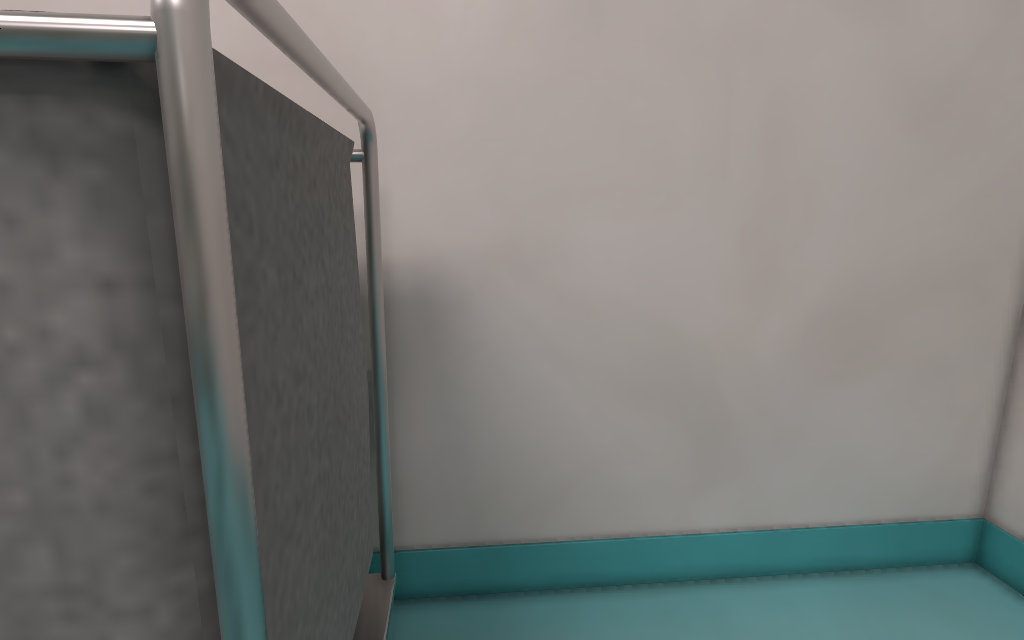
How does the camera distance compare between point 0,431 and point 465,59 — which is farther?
point 465,59

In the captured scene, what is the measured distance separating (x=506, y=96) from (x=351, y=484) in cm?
62.7

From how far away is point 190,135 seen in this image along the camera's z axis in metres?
0.236

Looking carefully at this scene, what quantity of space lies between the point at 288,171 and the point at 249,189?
92mm

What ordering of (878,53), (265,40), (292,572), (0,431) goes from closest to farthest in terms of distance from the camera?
1. (0,431)
2. (292,572)
3. (265,40)
4. (878,53)

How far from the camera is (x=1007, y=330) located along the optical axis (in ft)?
3.492

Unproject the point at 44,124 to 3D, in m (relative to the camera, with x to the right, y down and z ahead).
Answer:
(-0.212, -0.089, 0.251)

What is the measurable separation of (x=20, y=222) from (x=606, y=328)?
82.8 cm

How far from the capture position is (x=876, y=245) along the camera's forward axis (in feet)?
3.290

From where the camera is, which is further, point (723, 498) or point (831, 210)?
point (723, 498)

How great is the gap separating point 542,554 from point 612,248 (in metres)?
0.587

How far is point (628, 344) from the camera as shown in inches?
39.06

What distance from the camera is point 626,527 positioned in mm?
1065

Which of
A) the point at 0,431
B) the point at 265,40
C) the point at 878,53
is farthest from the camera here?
the point at 878,53

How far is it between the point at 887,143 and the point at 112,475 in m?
1.166

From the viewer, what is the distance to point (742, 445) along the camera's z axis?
1.055 meters

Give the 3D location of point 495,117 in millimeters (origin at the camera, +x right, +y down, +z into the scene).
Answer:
(-27, -327, 893)

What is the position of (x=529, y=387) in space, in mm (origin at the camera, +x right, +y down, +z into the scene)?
(31, 121, 989)

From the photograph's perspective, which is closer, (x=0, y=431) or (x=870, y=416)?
(x=0, y=431)

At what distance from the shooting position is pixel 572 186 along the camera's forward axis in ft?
3.041

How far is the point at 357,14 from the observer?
2.767ft

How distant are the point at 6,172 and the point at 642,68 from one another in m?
0.857

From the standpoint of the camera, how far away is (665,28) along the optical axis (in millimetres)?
893
